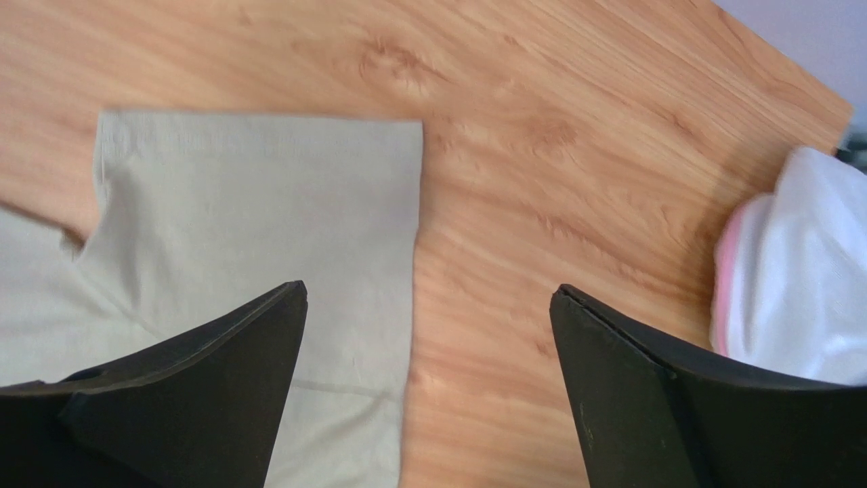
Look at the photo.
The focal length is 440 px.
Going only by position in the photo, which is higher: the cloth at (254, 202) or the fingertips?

In the photo, the cloth at (254, 202) appears higher than the fingertips.

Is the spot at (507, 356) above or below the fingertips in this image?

In the image, the spot at (507, 356) is below the fingertips.

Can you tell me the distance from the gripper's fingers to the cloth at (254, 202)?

It's 15.9 cm.

